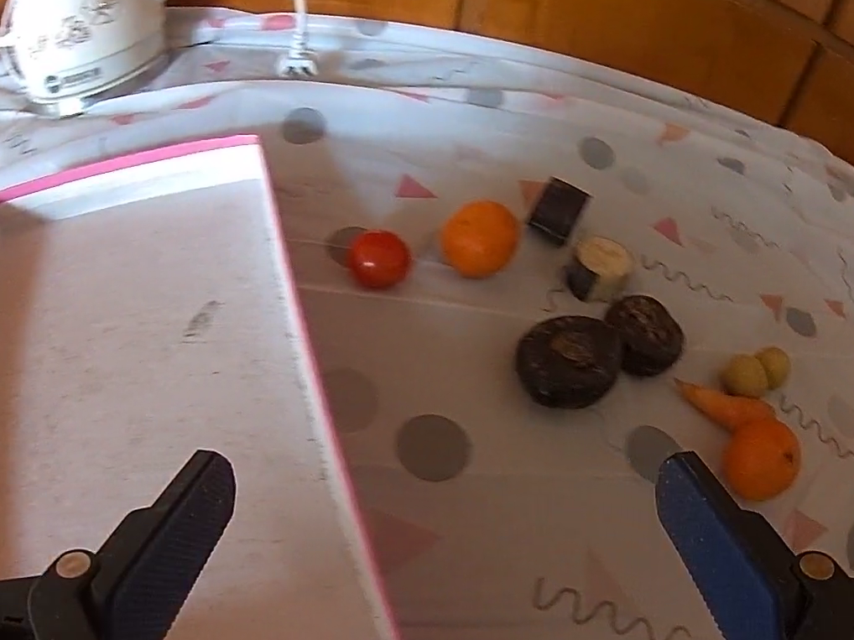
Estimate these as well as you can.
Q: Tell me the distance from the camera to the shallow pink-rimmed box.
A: 20.5 cm.
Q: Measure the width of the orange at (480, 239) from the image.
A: 3.6 cm.
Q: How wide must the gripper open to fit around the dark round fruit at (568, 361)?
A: 4.6 cm.
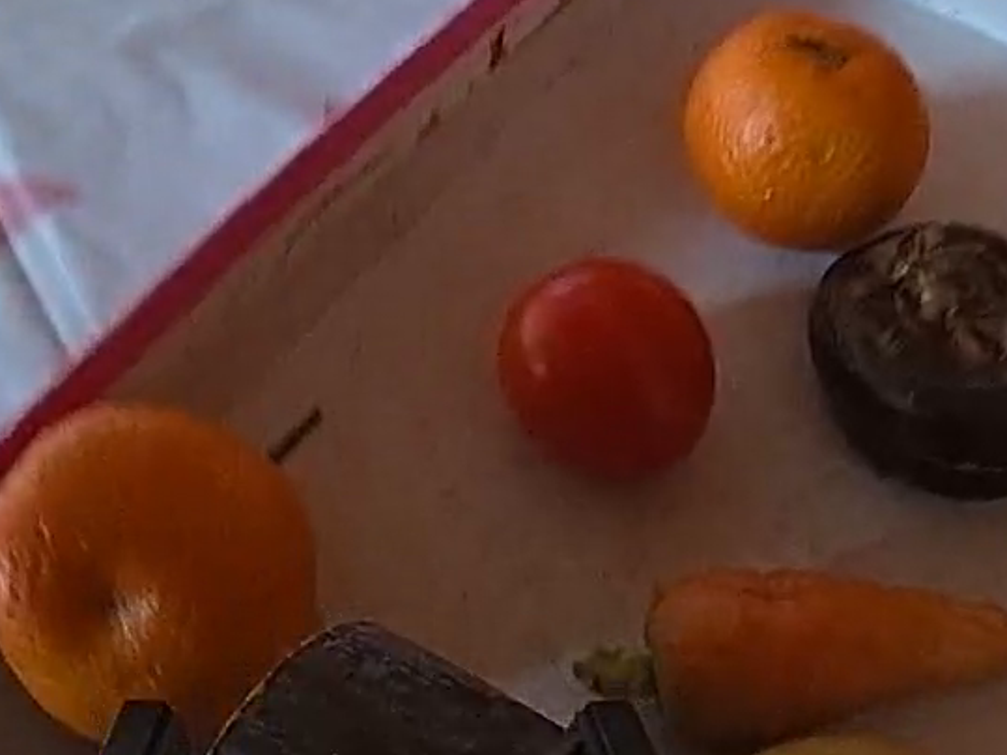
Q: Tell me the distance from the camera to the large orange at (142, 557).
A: 12.3 cm.
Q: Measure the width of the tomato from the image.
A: 2.7 cm.
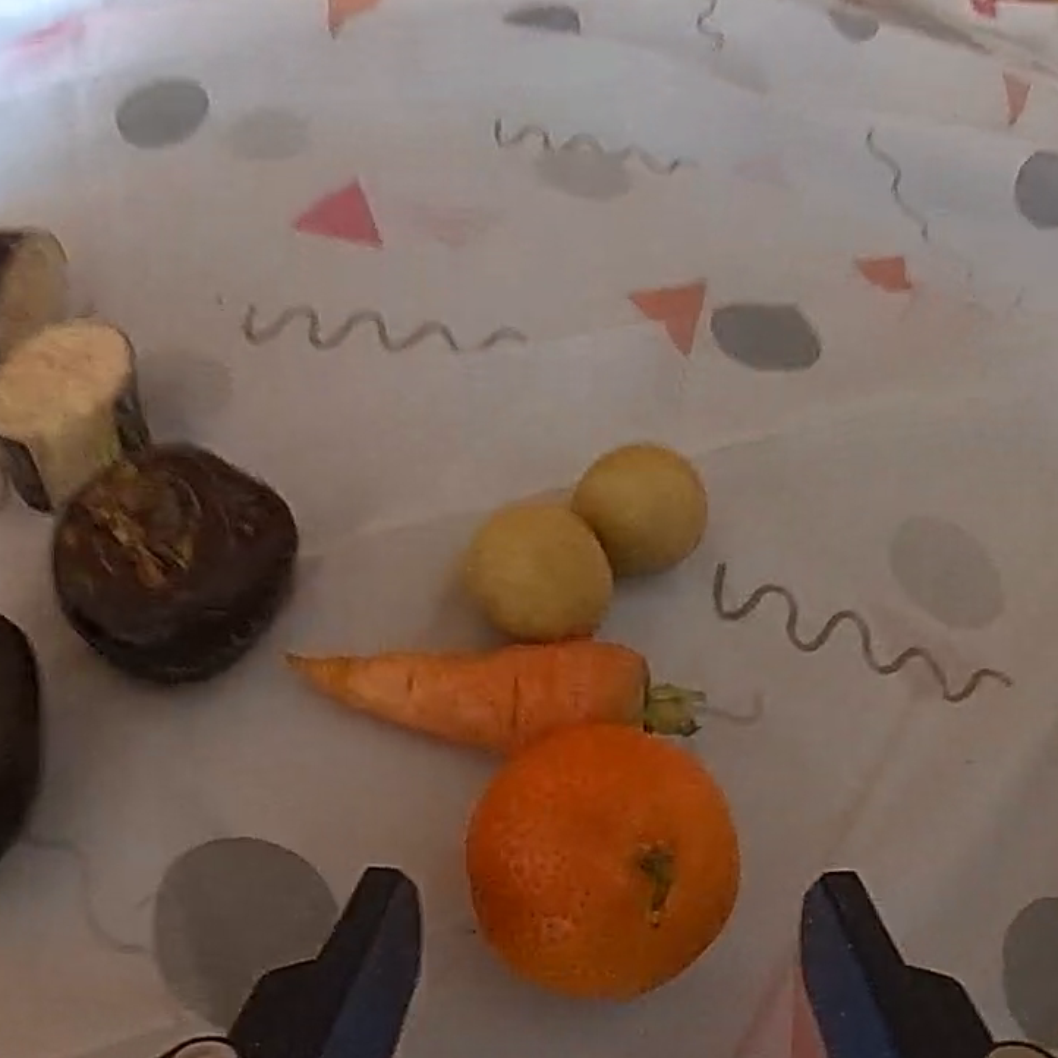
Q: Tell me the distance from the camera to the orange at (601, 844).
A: 11.1 cm.
